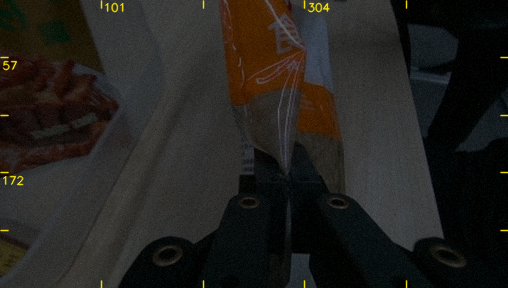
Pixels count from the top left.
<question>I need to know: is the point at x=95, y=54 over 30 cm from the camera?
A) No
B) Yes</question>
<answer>A</answer>
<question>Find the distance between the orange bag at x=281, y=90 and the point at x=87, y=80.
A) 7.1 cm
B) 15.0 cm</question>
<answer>B</answer>
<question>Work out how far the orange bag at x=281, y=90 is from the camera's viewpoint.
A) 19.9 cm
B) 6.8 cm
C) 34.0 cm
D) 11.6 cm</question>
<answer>D</answer>
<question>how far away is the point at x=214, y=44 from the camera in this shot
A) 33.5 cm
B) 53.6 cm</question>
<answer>A</answer>
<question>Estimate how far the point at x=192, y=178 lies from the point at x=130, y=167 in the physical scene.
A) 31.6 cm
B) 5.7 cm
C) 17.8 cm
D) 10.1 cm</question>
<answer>B</answer>
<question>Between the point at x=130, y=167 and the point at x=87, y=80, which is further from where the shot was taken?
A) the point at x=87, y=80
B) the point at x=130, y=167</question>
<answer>B</answer>
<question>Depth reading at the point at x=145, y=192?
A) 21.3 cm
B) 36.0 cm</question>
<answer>A</answer>
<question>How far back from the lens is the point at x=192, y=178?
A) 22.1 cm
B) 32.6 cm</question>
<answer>A</answer>
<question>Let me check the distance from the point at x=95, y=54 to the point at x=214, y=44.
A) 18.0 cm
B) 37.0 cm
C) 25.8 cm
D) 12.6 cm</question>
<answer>A</answer>
